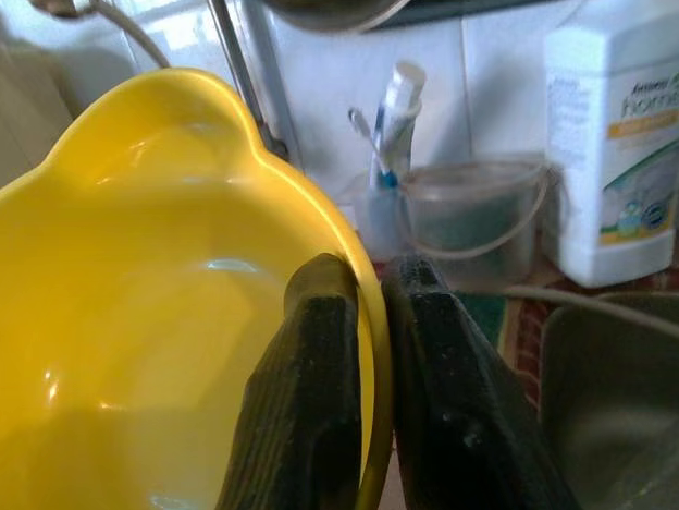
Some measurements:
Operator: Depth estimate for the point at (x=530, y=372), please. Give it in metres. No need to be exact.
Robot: Close to 0.30 metres.
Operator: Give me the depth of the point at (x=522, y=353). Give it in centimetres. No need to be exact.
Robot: Its depth is about 31 centimetres.
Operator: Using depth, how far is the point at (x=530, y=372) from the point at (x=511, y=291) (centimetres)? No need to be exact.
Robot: Approximately 7 centimetres.
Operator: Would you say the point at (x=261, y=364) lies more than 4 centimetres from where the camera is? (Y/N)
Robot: Y
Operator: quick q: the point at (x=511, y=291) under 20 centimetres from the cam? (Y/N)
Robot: N
